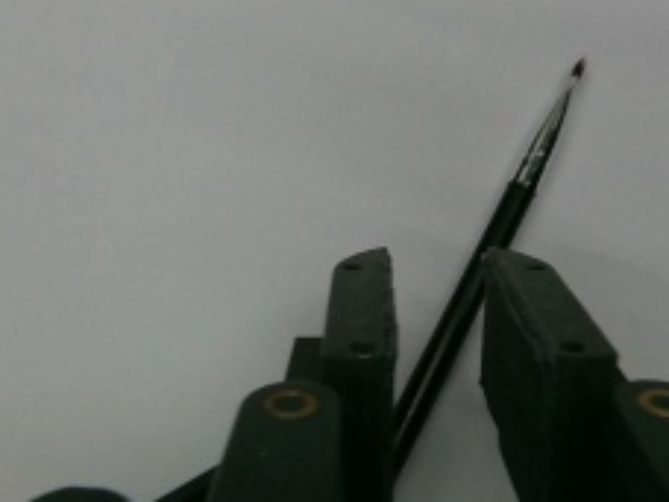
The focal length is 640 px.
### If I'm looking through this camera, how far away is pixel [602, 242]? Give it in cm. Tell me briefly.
The camera sees pixel [602, 242] at a depth of 12.5 cm.

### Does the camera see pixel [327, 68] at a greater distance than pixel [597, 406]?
yes

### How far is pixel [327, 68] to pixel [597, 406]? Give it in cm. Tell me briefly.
Measured point to point, pixel [327, 68] and pixel [597, 406] are 10.2 cm apart.

